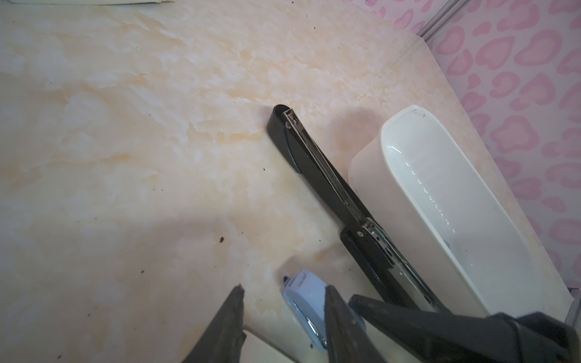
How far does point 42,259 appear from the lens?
0.12m

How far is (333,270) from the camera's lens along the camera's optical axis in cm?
19.5

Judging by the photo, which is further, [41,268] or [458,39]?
[458,39]

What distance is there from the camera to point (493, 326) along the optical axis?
0.11 metres

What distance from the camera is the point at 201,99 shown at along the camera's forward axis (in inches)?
7.83

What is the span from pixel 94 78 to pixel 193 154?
0.09 m

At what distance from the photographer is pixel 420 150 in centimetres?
29.4

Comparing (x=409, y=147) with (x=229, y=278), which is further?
(x=409, y=147)

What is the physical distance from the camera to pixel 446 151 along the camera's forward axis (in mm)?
275

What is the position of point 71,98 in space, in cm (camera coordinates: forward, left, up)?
(15.0, 15.6, 5.7)

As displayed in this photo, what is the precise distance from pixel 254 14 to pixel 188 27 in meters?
0.11

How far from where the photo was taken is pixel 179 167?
0.17m

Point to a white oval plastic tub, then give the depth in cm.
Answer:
[377,194], 20.2 cm

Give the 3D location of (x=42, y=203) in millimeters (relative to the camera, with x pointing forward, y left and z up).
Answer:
(123, 146, -13)

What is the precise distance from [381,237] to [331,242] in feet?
0.16

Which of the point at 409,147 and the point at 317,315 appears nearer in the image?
the point at 317,315

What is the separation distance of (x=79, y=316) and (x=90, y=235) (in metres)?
0.04

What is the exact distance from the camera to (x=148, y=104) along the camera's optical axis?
0.570ft
